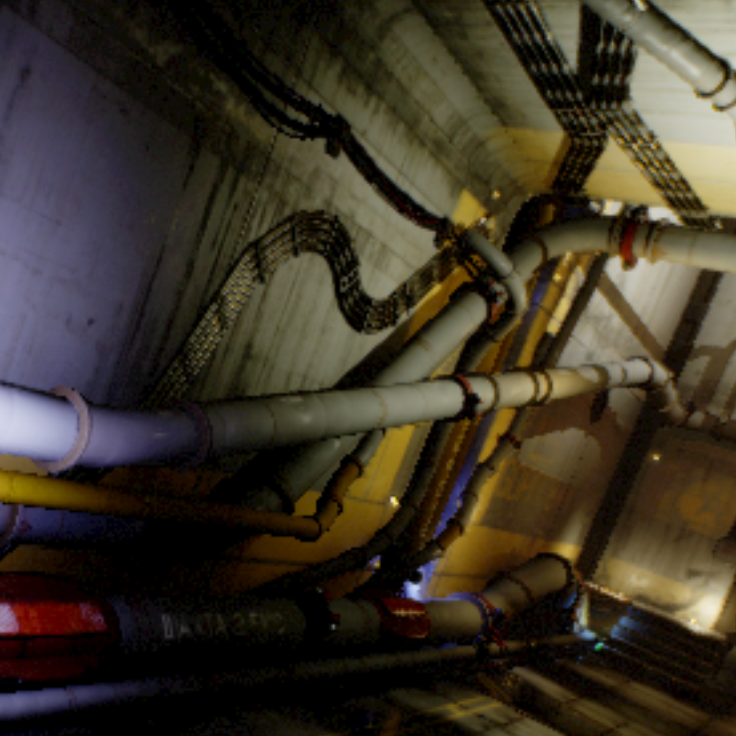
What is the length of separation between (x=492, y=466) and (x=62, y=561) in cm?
932

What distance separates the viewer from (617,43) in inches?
353

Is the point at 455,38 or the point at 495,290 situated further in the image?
the point at 495,290

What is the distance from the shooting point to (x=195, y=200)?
8.08 m

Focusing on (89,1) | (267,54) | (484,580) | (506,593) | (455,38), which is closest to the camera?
(89,1)

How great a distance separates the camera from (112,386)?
774 centimetres

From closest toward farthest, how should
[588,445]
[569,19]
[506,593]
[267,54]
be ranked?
[267,54] < [569,19] < [506,593] < [588,445]

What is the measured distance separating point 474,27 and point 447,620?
27.3 feet

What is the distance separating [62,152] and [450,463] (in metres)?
9.12

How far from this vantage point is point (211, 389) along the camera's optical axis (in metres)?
9.01

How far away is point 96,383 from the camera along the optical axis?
7.55 m

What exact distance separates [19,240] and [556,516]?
1702cm

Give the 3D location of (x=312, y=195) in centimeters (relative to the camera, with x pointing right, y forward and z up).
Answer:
(-67, 963, 183)

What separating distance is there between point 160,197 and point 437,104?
4.66m

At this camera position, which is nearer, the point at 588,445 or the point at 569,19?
the point at 569,19

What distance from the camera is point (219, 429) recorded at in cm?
734

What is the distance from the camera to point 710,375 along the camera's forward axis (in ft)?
79.2

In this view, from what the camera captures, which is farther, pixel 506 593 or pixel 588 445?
pixel 588 445

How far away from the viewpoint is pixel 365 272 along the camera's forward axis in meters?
11.0

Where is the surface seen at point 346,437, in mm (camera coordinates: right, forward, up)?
(-289, 10273, -844)

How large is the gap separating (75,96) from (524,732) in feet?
30.3

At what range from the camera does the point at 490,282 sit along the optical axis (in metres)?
12.3

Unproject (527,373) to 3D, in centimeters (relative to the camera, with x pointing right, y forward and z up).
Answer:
(224, 1362, -16)
